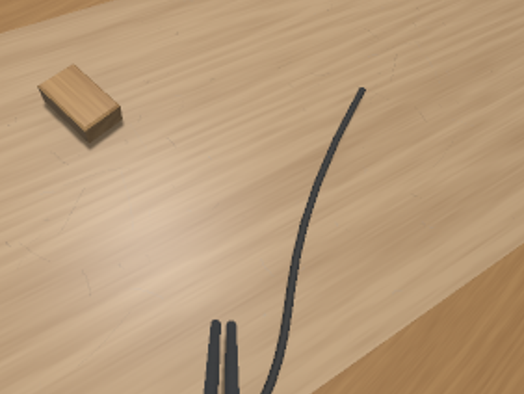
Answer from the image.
gripper cam: up or down to line up with the block? Tell me briefly.
Answer: Up, in the image.
The block on the left side of the tool?
Answer: yes
Does the surface at (x=4, y=274) appear on the left or right relative to the tool tip? Tell me briefly.
Answer: Left, judging by the image.
displacement to the surface at (x=467, y=203), fingertip origin, gripper axes
Measure in cm. Reply in plain English.
Answer: 11.0 cm to the right, 4.2 cm up and 5.3 cm forward from the fingertips.
